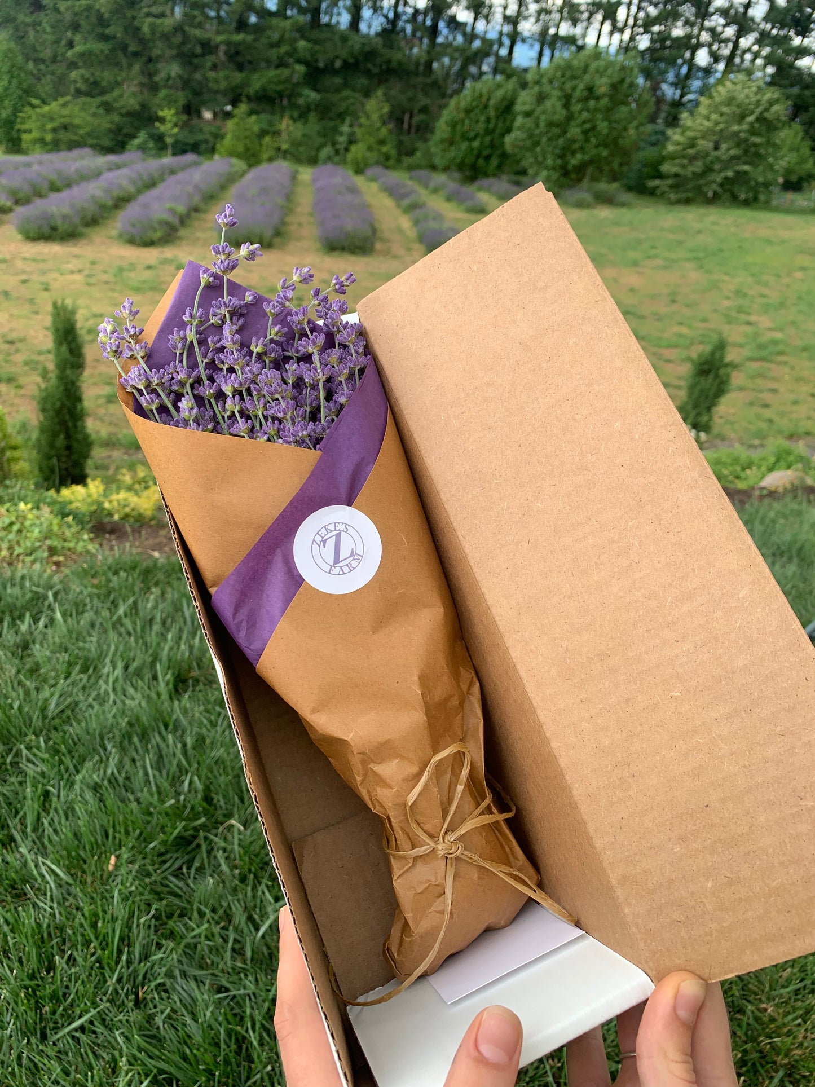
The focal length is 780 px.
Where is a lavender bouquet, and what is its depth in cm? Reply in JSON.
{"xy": [327, 575], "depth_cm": 32.8}
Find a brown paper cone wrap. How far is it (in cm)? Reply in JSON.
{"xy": [362, 670], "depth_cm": 33.6}
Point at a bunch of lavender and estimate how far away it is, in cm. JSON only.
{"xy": [251, 372], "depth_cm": 33.0}
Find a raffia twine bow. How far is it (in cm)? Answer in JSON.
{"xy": [454, 854], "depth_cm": 34.9}
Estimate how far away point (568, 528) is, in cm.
31.9
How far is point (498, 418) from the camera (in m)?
0.34
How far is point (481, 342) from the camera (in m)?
0.34
